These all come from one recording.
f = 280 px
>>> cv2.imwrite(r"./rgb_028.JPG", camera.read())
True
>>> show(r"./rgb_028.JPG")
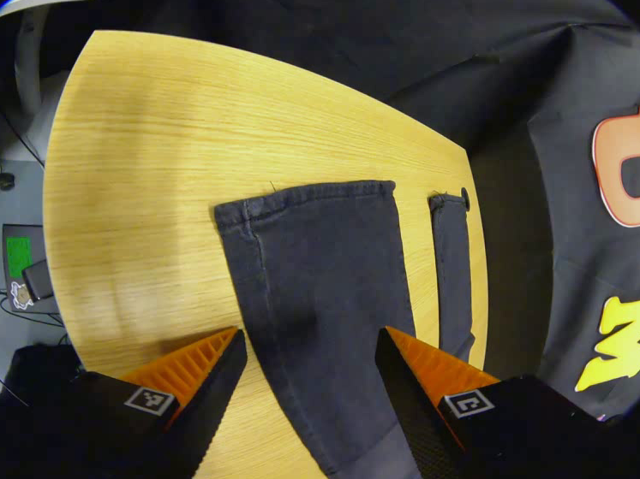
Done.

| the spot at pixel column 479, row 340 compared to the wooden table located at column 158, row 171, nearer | the wooden table located at column 158, row 171 |
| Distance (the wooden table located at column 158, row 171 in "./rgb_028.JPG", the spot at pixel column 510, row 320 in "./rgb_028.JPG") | 76.8 centimeters |
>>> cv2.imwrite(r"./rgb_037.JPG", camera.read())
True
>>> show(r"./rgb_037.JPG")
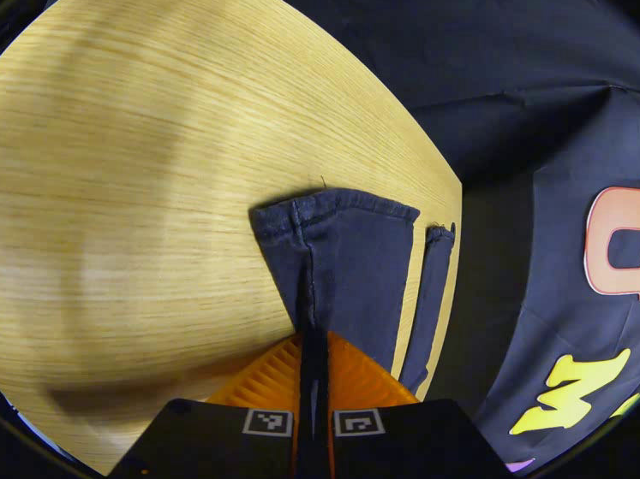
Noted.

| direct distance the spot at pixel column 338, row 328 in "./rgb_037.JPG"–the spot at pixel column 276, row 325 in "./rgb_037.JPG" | 5.0 centimeters |
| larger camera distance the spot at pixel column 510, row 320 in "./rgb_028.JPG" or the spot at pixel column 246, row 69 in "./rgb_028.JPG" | the spot at pixel column 510, row 320 in "./rgb_028.JPG" |
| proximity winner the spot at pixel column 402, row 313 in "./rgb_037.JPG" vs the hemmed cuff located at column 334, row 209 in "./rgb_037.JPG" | the hemmed cuff located at column 334, row 209 in "./rgb_037.JPG" |
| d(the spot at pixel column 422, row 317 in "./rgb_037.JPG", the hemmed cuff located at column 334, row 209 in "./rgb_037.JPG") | 25.9 centimeters |
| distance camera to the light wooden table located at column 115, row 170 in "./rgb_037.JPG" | 6.7 centimeters |
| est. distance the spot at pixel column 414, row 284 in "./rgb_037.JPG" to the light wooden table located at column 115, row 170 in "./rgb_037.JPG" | 29.7 centimeters |
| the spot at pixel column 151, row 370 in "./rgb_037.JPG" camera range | 8.0 centimeters |
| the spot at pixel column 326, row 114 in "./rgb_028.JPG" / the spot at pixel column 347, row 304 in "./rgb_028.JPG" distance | 18.5 centimeters |
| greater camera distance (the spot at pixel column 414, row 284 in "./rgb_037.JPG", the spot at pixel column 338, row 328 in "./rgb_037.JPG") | the spot at pixel column 414, row 284 in "./rgb_037.JPG" |
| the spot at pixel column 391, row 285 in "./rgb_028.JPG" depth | 25.3 centimeters |
